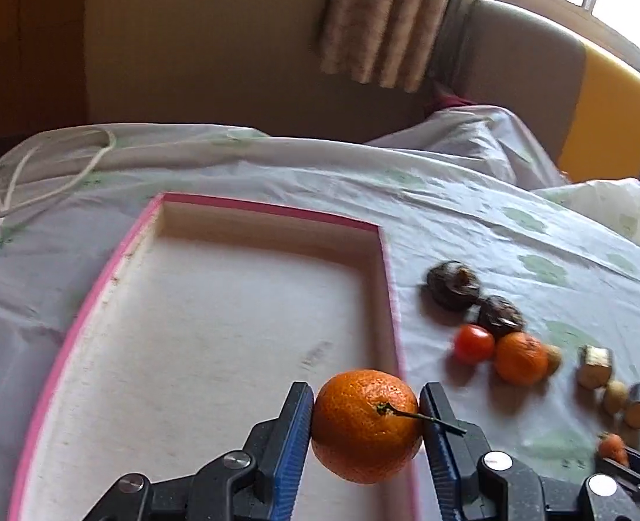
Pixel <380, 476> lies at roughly 9.6 cm from the camera.
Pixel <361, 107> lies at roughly 114.5 cm from the camera.
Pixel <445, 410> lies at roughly 9.2 cm from the camera.
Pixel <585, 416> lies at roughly 20.4 cm from the camera.
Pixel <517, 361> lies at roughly 20.9 cm from the camera.
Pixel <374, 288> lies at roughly 26.2 cm from the camera.
